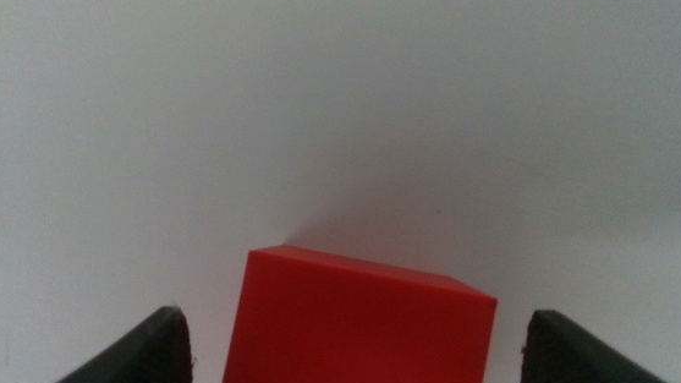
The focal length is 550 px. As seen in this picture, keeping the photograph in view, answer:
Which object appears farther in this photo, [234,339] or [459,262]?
[459,262]

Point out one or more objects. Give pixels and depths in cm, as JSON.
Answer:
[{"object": "red cube", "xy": [357, 337], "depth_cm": 10.6}]

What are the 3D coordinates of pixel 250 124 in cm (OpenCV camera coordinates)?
(-2.7, -2.0, 16.4)

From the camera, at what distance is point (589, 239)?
6.31 inches

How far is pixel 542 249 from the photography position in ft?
0.52

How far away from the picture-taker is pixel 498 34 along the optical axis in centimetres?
16.7

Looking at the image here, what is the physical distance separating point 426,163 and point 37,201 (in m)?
0.12

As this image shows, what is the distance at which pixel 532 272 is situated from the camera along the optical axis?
15.9 centimetres

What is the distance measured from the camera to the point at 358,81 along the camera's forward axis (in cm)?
16.5

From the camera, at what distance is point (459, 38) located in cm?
16.7

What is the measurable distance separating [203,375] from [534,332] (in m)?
0.09

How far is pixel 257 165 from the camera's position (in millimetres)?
162

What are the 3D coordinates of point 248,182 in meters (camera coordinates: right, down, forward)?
(-0.027, -0.003, 0.162)

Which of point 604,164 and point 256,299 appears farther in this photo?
point 604,164

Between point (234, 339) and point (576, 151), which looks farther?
point (576, 151)

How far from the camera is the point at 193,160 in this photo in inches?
6.40

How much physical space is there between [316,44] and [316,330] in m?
0.09

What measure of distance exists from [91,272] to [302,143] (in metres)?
0.07
